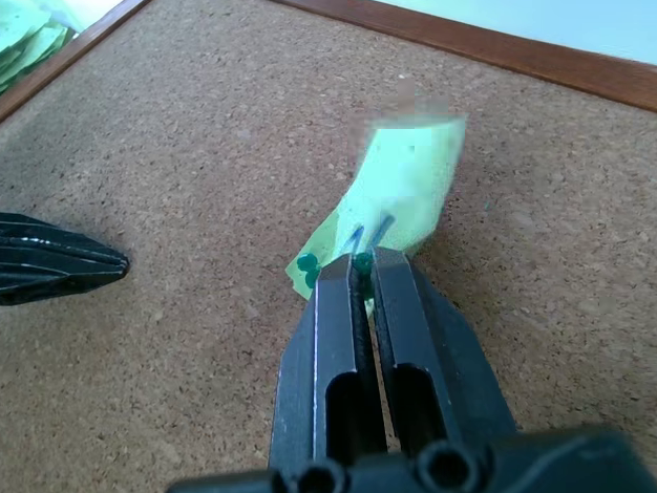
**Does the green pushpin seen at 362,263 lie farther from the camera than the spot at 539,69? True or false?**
false

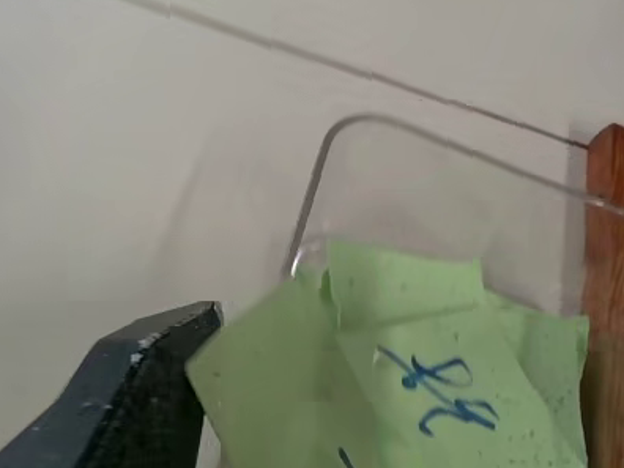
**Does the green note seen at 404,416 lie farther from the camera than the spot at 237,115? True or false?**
false

